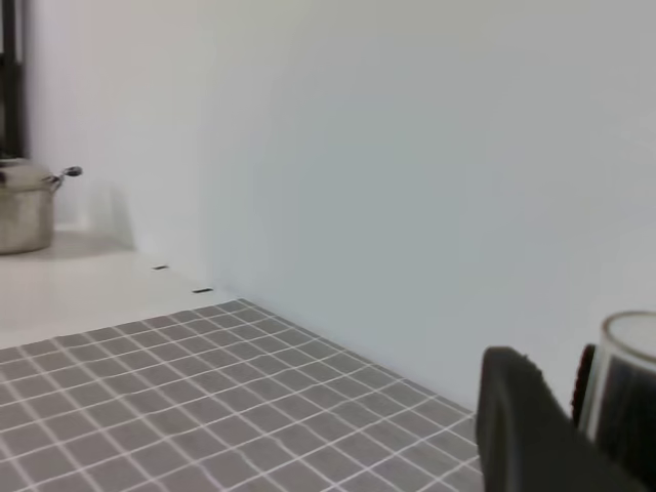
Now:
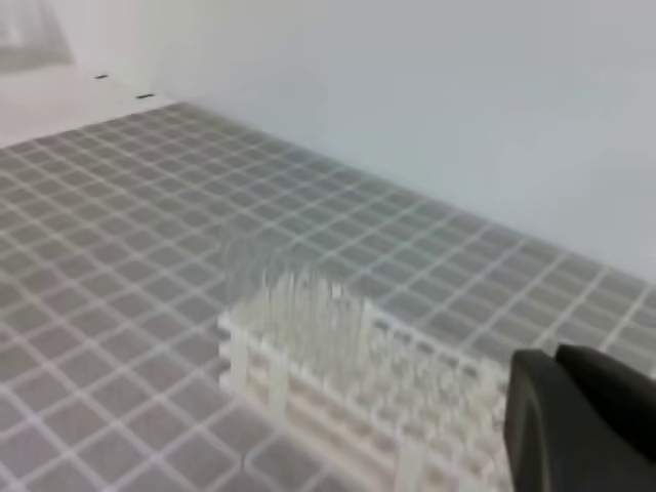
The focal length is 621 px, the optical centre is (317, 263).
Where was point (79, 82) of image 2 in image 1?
[135, 271]
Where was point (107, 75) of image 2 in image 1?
[166, 266]
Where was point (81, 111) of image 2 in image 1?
[127, 304]
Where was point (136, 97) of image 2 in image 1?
[194, 292]
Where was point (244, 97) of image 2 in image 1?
[314, 300]
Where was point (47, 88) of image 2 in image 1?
[98, 276]
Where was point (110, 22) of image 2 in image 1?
[178, 211]
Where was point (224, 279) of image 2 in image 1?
out of view
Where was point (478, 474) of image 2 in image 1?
out of view
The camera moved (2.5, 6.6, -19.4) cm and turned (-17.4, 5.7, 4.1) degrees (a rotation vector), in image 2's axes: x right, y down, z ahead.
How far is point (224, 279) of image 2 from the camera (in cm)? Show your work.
In image 1: out of view, so can't triangulate
Depth ≈ 63.8 cm
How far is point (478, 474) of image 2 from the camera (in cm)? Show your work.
In image 1: out of view, so can't triangulate
Depth ≈ 36.6 cm
